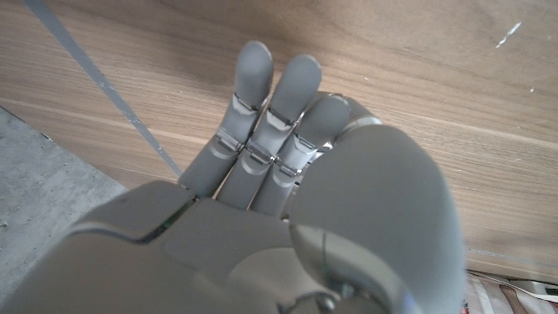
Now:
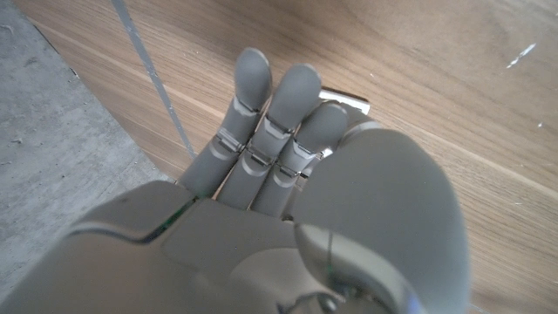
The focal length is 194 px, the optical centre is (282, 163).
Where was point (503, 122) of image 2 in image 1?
[497, 94]
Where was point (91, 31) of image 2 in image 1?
[59, 94]
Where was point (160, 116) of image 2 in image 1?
[150, 158]
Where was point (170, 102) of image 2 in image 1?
[158, 143]
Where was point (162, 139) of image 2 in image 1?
[155, 179]
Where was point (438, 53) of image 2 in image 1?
[430, 47]
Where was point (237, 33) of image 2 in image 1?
[222, 67]
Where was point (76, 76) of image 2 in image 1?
[48, 139]
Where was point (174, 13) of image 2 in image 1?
[150, 60]
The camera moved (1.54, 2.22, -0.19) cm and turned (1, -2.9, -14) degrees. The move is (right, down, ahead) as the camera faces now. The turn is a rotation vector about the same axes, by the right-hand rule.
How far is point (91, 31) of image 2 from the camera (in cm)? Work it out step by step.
In image 1: (59, 94)
Lens distortion: small, but non-square pixels can throw off triangulation
Estimated depth ≈ 24.3 cm
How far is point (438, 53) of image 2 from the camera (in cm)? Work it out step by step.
In image 1: (430, 47)
Lens distortion: small, but non-square pixels can throw off triangulation
Estimated depth ≈ 11.8 cm
